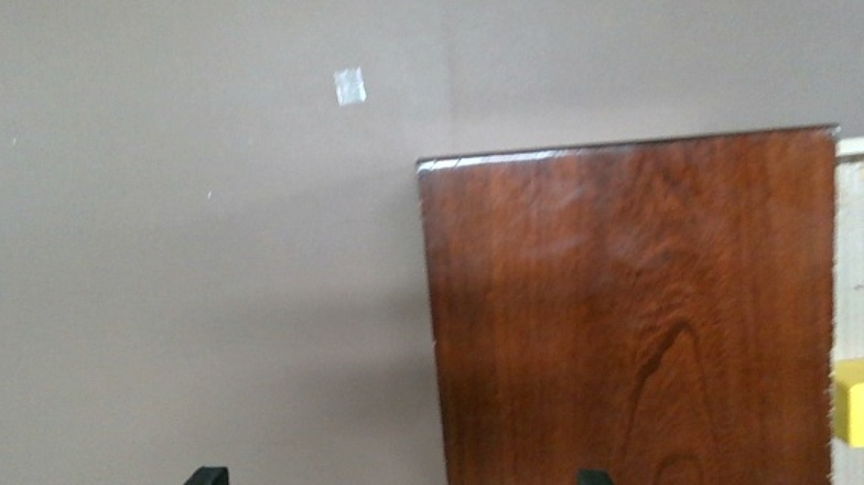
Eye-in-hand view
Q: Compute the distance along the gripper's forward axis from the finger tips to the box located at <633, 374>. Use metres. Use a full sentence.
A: In the pointing direction, the distance still to close between the jaws and the box located at <633, 374> is 0.210 metres.
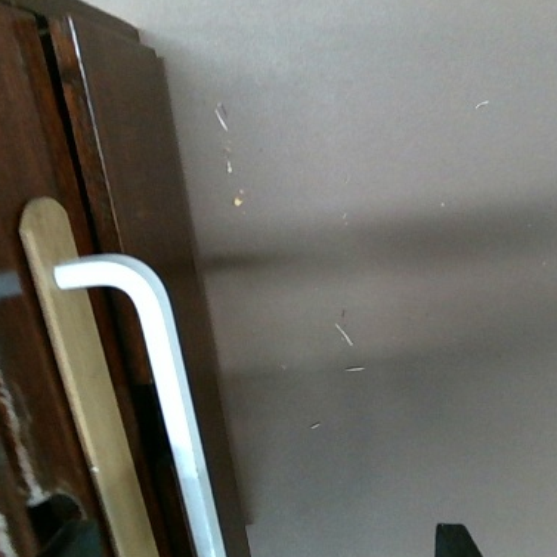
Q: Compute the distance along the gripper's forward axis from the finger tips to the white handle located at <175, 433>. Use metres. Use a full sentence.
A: In the pointing direction, the distance still to close between the jaws and the white handle located at <175, 433> is 0.030 metres.
